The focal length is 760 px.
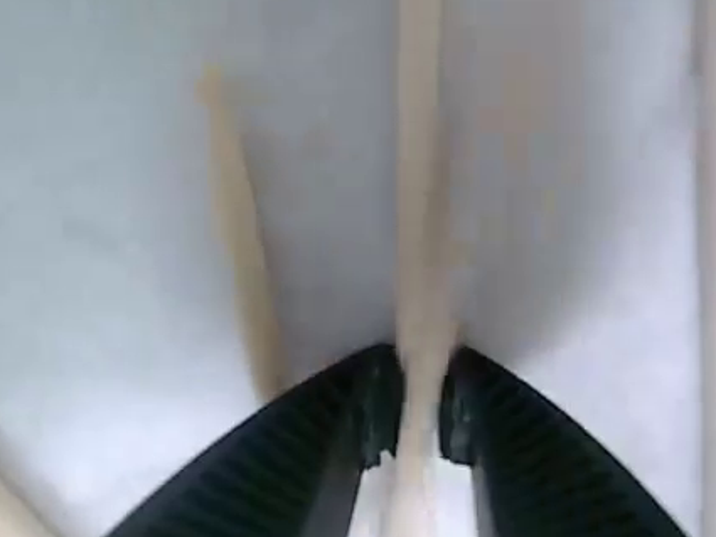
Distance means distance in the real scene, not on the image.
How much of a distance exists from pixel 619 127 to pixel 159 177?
71 millimetres

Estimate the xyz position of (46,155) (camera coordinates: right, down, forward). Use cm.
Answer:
(-4.5, -1.6, 11.5)

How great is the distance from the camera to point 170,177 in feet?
0.383

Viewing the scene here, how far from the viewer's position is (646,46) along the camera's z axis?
4.41 inches

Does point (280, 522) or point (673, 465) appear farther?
point (673, 465)

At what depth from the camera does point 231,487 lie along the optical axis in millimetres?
98

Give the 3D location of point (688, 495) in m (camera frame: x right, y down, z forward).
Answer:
(0.063, 0.043, 0.141)

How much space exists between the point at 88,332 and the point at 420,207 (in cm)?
5.6

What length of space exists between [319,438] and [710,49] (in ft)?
0.273

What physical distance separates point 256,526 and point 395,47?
0.222ft

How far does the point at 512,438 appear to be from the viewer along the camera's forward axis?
104mm

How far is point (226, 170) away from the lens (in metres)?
0.117

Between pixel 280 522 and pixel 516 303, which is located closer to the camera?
pixel 280 522

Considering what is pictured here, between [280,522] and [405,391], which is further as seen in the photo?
[405,391]

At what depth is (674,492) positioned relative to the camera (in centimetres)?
14.1

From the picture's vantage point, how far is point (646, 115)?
4.57 inches

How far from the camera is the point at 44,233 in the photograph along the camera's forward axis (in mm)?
119
